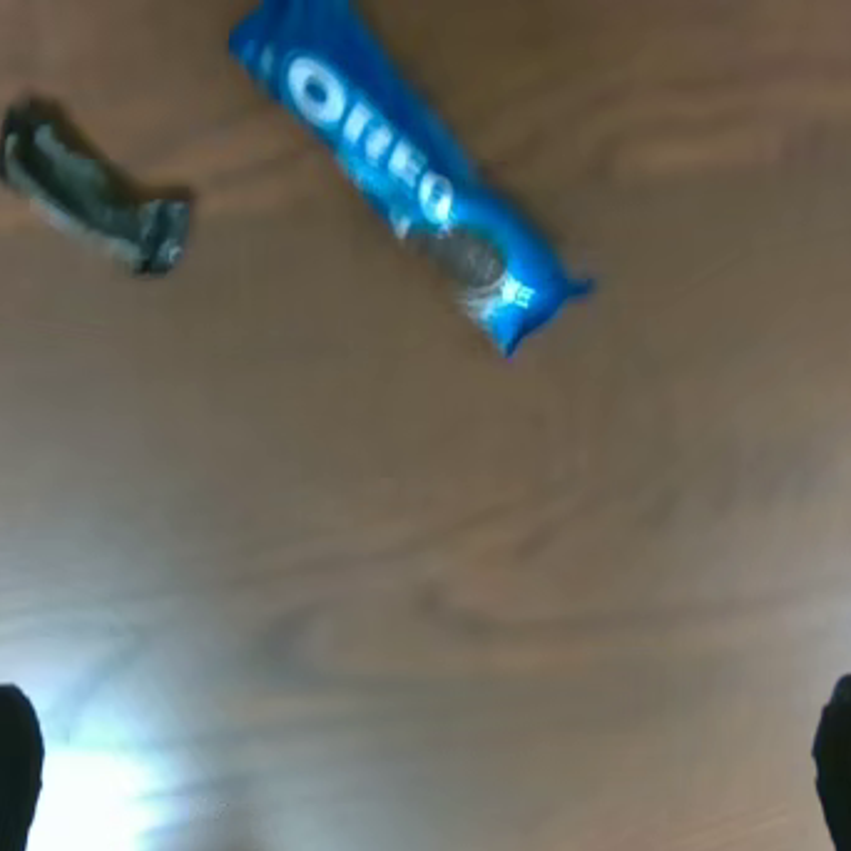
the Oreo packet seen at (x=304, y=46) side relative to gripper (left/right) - Left.
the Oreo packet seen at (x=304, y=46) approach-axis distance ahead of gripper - 0.286 m.
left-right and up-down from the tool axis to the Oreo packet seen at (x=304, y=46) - 0.048 m to the left; 0.082 m up.
